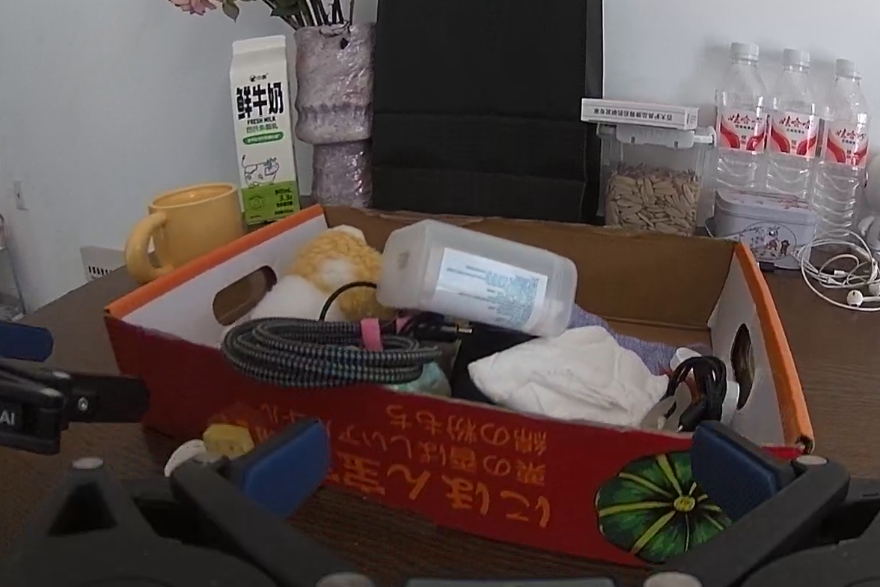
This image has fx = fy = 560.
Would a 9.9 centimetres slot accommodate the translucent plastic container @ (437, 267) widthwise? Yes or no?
yes

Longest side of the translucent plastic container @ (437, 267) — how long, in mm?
approximately 99 millimetres

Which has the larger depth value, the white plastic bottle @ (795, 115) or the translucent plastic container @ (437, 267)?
the white plastic bottle

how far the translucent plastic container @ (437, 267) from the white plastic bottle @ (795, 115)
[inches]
approximately 19 inches

